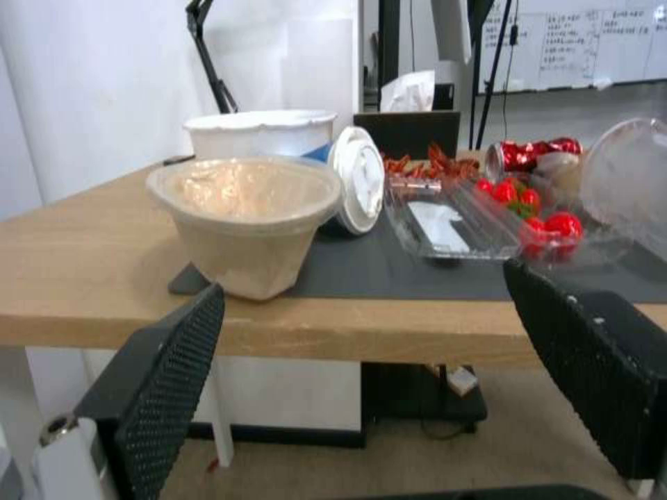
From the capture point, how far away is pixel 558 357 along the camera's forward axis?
0.094 metres

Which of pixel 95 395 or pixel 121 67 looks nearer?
pixel 95 395

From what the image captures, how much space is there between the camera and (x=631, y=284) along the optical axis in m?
0.265

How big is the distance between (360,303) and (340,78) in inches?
23.37

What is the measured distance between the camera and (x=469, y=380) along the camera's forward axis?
3.813ft

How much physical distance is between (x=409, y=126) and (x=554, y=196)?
0.357m

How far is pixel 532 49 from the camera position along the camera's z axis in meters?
2.275

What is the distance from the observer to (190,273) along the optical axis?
0.296 meters

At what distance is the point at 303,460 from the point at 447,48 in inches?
50.73

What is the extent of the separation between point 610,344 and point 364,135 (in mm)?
300

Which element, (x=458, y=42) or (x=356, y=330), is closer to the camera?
(x=356, y=330)

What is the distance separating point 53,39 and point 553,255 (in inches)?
41.86

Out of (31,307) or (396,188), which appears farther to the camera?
(396,188)

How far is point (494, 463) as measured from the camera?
1.022 m

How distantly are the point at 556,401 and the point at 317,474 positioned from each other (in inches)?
34.40

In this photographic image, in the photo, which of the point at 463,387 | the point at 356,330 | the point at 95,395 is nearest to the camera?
the point at 95,395

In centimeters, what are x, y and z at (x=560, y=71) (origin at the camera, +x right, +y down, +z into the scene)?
(150.7, -93.5, 231.0)

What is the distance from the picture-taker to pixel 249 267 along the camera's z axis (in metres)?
0.225

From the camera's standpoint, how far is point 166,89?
2.659 ft

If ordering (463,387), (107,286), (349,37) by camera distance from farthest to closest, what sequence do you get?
(463,387) → (349,37) → (107,286)

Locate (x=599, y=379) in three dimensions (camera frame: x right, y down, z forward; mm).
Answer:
(61, 22, 79)

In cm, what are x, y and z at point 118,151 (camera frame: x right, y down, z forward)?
(-56.5, -19.9, 86.5)

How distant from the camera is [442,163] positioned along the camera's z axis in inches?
20.37
